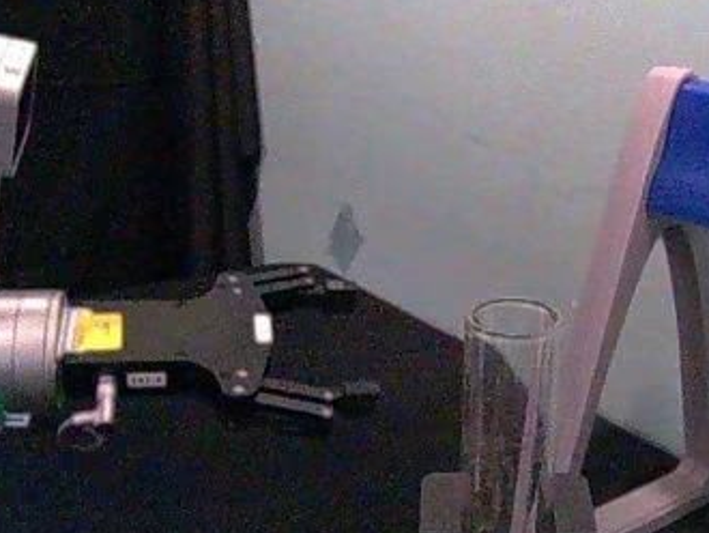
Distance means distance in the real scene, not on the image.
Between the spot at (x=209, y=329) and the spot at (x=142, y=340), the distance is 1.3 inches.
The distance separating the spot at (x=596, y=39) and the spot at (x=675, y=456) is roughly 11.8 inches.
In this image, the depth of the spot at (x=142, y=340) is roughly 16.8 inches.
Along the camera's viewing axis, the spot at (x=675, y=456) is 22.8 inches out.
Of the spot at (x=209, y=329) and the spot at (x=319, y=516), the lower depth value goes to the spot at (x=209, y=329).
